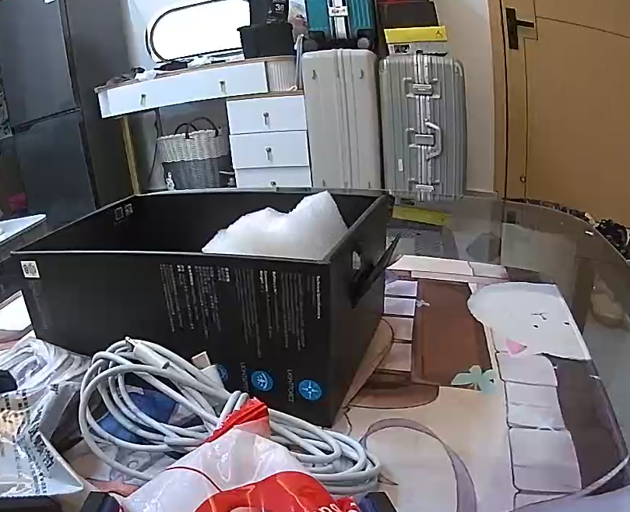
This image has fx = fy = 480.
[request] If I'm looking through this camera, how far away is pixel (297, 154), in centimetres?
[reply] 206.7 centimetres
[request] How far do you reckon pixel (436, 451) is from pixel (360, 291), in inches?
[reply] 3.0 inches
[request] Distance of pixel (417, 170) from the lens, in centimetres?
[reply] 194.3 centimetres
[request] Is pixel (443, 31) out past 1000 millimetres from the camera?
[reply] yep
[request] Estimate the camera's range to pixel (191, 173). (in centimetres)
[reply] 224.1 centimetres
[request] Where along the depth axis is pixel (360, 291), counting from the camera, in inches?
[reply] 8.5 inches
